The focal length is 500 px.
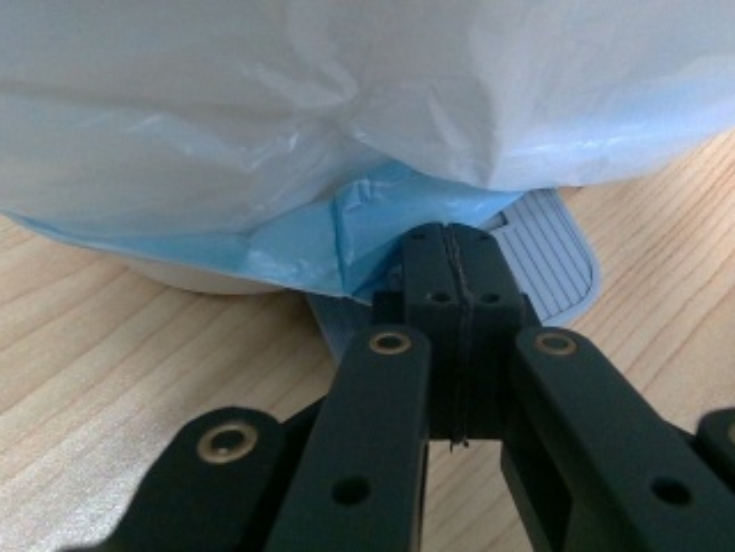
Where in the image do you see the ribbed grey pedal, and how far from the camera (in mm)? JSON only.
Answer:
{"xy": [550, 244], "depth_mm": 118}

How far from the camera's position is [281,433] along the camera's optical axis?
0.205 ft

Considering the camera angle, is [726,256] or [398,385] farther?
[726,256]

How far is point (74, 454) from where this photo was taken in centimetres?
10.8

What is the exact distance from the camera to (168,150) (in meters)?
0.06

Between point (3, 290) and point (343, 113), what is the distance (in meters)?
0.11

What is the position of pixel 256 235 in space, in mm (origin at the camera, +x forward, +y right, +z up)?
(80, -17, 6)

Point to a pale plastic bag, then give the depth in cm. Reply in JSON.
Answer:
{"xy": [384, 104], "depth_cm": 6.6}

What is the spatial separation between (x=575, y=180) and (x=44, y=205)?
8.6 centimetres

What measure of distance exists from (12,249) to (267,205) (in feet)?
0.30

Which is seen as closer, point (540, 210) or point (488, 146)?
point (488, 146)

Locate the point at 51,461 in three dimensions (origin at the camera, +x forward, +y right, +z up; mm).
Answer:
(107, -64, -38)

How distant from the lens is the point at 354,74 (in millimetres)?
59

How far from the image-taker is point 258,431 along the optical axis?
63mm

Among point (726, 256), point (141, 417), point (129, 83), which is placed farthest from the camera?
point (726, 256)

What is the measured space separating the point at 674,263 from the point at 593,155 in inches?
2.59

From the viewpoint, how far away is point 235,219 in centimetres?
7.8

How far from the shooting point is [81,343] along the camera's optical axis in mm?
120

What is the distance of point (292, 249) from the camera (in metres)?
0.08
